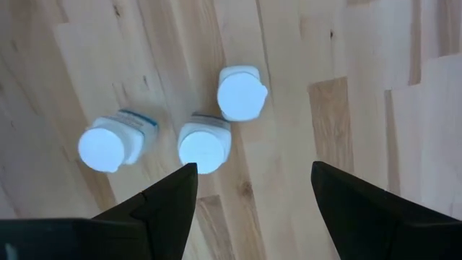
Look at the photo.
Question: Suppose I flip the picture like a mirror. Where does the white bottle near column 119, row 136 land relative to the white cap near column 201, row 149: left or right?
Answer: right

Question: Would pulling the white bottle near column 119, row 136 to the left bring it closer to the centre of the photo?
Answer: no

